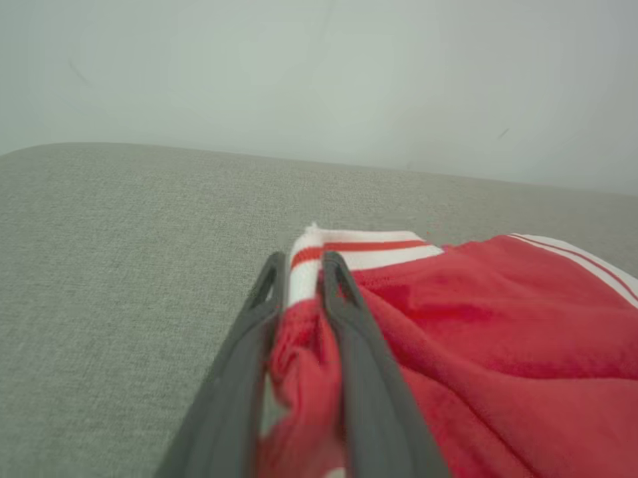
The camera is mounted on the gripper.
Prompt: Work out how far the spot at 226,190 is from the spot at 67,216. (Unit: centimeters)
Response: Roughly 11.6 cm.

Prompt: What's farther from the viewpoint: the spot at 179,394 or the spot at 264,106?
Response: The spot at 264,106.

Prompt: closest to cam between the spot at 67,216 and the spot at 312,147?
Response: The spot at 67,216.

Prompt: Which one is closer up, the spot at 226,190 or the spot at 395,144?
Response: The spot at 226,190.

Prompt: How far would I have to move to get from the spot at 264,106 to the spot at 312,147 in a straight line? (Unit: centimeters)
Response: Roughly 8.8 cm.

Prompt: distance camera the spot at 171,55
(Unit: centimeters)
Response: Roughly 39.0 cm.

